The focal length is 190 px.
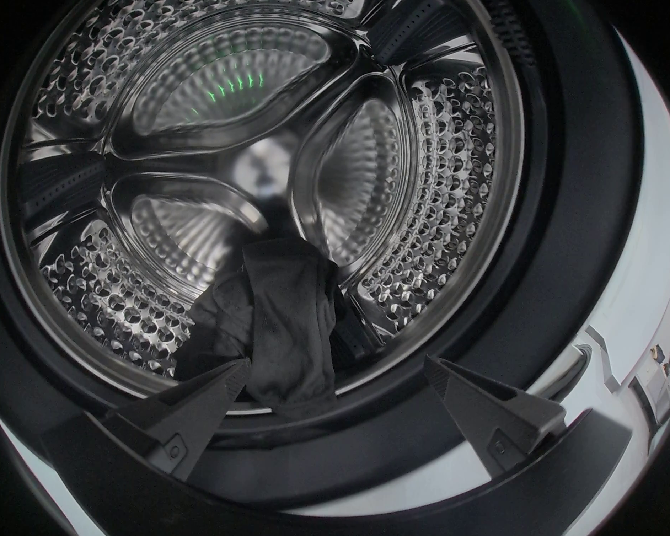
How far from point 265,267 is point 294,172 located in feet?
0.478

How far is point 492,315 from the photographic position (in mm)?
96

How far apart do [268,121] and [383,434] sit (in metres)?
0.323

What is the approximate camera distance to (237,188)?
0.215 metres

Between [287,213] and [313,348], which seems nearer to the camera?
[313,348]

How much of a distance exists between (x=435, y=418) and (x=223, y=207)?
1.028ft

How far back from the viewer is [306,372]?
0.114m

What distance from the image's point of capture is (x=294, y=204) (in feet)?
0.818

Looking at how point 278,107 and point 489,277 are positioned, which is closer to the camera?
point 489,277

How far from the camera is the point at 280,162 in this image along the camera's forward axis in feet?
0.701

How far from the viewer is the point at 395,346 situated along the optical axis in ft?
0.477

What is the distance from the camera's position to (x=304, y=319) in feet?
0.428

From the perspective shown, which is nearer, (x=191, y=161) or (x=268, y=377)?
(x=268, y=377)

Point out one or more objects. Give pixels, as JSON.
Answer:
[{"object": "drum", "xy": [432, 208]}]

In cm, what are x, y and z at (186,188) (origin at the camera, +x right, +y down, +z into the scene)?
(-19.7, -10.6, 19.2)

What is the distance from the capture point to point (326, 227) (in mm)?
288

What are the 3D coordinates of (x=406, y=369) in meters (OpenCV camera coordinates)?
(0.054, 0.076, 0.123)

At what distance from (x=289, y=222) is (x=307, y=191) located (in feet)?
0.167
